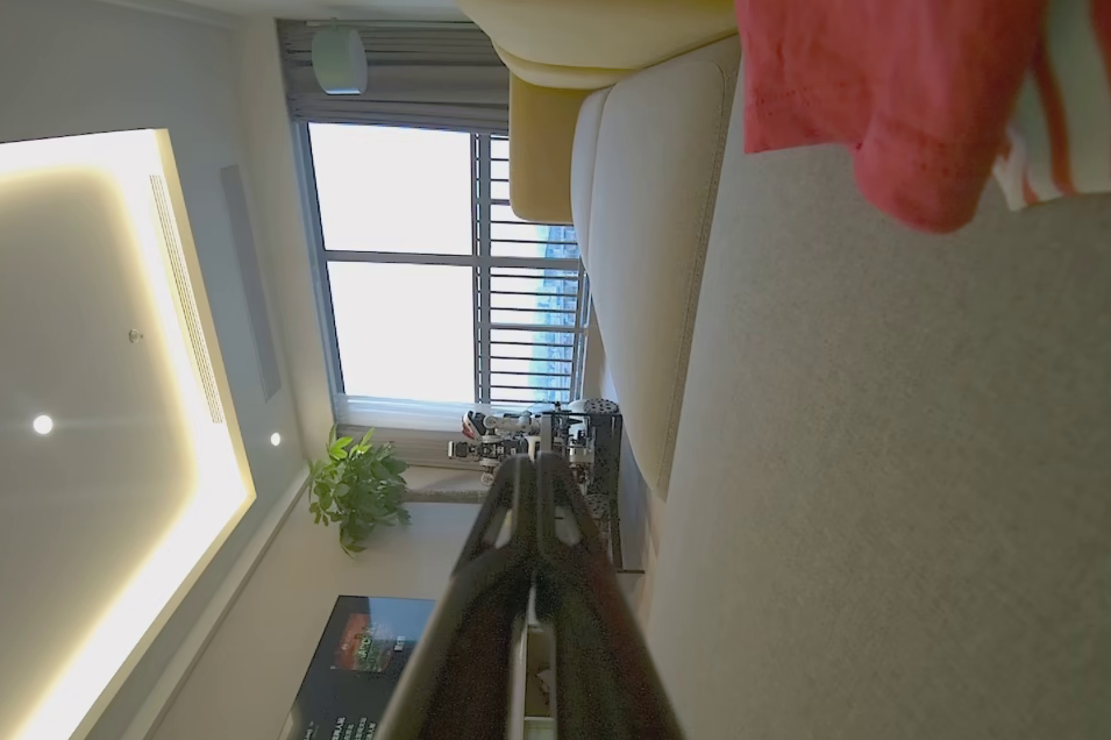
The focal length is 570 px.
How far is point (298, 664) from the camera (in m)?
3.086
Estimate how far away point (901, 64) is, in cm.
12.0
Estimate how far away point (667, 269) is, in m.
0.658
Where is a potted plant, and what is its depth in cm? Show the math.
Location: (358, 486)
Endpoints: (320, 523), (395, 451)
Apparent span = sqrt((395 - 320)**2 + (523 - 451)**2) = 104 px
Real span ~ 72.5 cm
Depth = focal length * real span / apparent span = 570 * 72.5 / 104 = 397.4 cm
